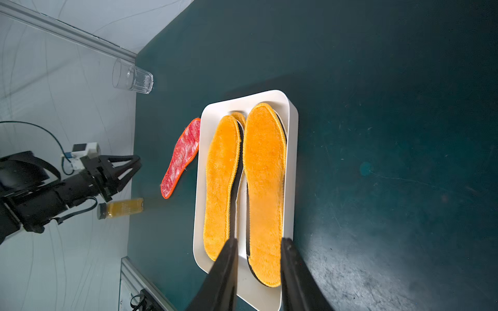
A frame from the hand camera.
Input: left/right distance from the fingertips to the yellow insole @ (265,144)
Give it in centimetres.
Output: right 1.7
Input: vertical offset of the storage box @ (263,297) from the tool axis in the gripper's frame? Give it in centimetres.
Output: down 19.1
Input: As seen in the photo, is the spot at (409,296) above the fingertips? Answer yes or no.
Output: No
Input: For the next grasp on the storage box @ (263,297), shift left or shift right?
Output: right
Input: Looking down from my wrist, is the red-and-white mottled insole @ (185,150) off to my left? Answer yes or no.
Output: Yes
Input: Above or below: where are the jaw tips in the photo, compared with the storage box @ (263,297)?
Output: Above
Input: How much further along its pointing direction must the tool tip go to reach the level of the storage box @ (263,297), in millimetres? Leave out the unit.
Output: 72
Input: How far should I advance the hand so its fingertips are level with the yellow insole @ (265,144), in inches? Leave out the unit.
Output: 6.5
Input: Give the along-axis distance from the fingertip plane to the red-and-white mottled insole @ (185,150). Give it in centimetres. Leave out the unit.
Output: 30.9
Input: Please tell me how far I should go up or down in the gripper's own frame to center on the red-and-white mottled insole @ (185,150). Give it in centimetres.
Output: down 9.3
